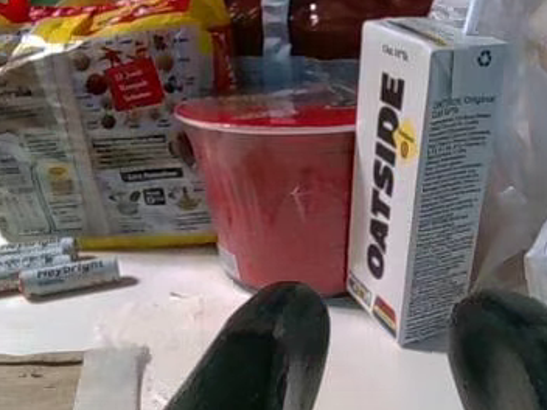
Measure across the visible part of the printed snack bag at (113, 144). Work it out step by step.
True size ~ 14.4 cm
Edges: (76, 8), (142, 246)
Size in pixels = sqrt((142 - 76)**2 + (246 - 8)**2) = 247 px
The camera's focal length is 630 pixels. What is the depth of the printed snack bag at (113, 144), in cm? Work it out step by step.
Distance = focal length * true size / size in pixels = 630 * 14.4 / 247 = 36.7 cm
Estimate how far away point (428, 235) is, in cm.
23.8
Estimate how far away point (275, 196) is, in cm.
28.0
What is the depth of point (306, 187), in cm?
27.5
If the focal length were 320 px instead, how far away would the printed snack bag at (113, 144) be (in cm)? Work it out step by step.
Distance = focal length * true size / size in pixels = 320 * 14.4 / 247 = 18.7 cm
